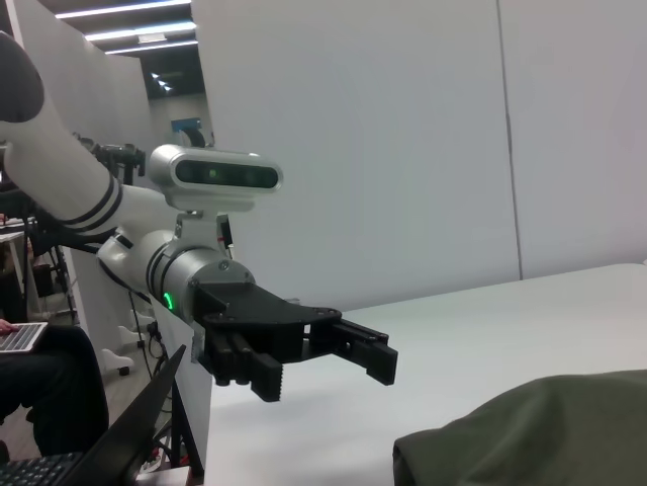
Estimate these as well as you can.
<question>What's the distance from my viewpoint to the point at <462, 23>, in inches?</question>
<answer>Roughly 31.9 inches from the viewpoint.</answer>
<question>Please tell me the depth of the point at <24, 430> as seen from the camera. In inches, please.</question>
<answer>Approximately 98.8 inches.</answer>
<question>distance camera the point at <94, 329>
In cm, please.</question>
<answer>Close to 309.7 centimetres.</answer>
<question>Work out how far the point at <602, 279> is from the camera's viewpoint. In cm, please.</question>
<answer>Depth: 81.4 centimetres.</answer>
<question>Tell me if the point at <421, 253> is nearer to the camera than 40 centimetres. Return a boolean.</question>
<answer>false</answer>
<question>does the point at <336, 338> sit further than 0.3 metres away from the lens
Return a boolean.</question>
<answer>true</answer>
